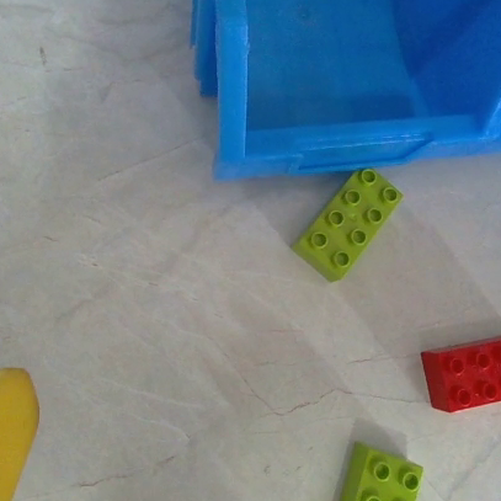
Ignoring left and right, is the green brick at pixel 347,224 up or down from the red brick at pixel 480,371 in the picture?
up

Which is it in the photo: is the red brick at pixel 480,371 to the left or to the right of the green brick at pixel 347,224?
right

